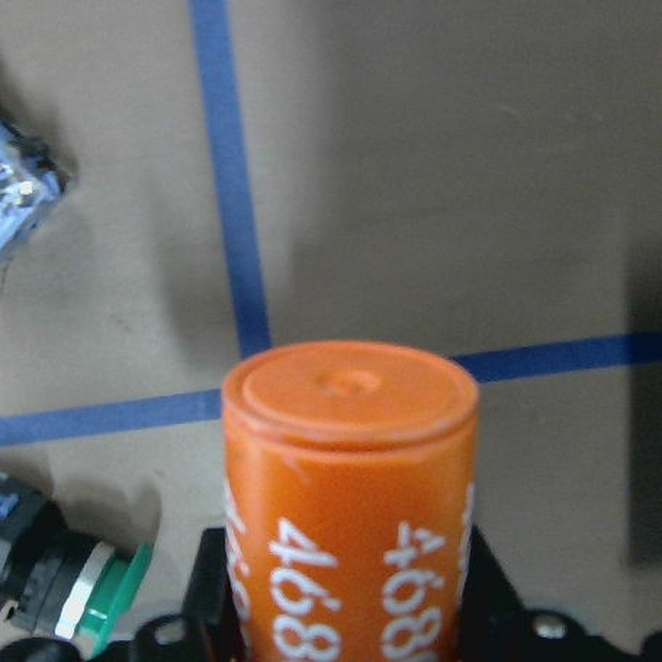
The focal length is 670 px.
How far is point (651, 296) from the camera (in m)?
0.200
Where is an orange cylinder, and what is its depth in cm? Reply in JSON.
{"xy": [350, 436], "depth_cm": 11.1}
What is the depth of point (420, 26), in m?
0.181
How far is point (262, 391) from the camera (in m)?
0.127
